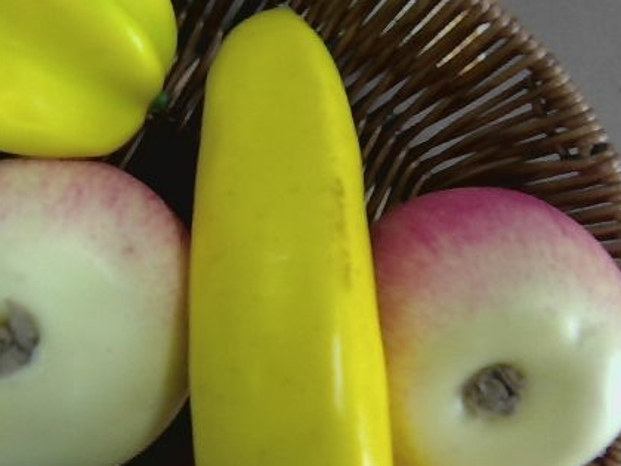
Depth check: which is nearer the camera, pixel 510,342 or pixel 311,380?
Pixel 311,380.
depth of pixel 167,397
Approx. 145mm.
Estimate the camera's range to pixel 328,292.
Approx. 132mm.
